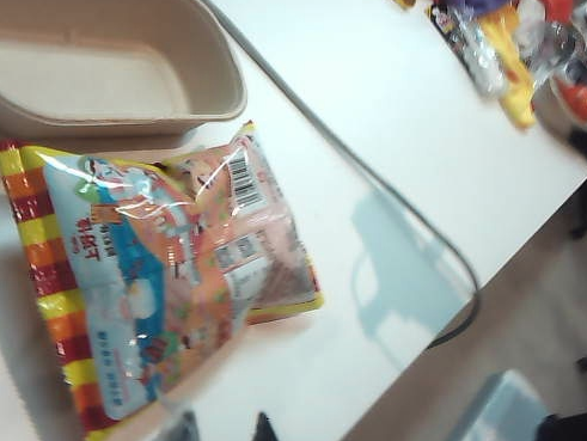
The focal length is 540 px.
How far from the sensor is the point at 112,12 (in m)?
0.37

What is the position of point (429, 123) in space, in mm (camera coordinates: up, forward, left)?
(120, 678, -169)

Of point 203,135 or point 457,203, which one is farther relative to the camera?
point 457,203

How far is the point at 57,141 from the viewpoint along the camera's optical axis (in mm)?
326

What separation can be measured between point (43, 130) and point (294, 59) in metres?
0.30

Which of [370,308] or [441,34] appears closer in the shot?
[370,308]

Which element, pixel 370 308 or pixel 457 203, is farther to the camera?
pixel 457 203

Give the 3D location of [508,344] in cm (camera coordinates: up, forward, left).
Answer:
(-42.4, 188.5, -73.2)

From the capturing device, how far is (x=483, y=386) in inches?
21.56

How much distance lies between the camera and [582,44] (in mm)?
1198

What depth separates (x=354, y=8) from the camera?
2.233 feet

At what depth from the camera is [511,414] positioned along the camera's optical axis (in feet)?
1.73

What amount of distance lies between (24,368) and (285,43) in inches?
15.58

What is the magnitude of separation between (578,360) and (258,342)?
85.57 inches

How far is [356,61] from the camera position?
0.63 metres

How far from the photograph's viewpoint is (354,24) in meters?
0.66

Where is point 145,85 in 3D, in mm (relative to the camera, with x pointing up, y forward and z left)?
(99, 394, 108)

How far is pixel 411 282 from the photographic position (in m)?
0.51

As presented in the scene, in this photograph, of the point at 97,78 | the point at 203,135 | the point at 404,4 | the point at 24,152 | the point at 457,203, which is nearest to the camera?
the point at 24,152

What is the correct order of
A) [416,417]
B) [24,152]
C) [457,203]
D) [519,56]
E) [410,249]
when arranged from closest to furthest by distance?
1. [24,152]
2. [410,249]
3. [457,203]
4. [519,56]
5. [416,417]

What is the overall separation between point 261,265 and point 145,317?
2.99 inches

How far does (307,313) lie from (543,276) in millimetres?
2154

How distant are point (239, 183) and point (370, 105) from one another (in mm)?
322
